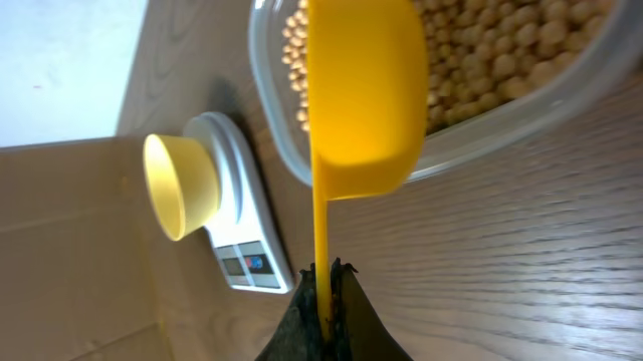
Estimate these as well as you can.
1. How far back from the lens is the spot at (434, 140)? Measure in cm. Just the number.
11.6
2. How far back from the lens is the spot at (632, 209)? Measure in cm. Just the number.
13.0
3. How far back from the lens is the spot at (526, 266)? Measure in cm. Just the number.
16.5
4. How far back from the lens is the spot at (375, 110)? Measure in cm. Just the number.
9.3
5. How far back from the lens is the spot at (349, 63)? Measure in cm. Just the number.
9.2
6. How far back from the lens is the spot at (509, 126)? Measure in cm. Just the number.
9.4
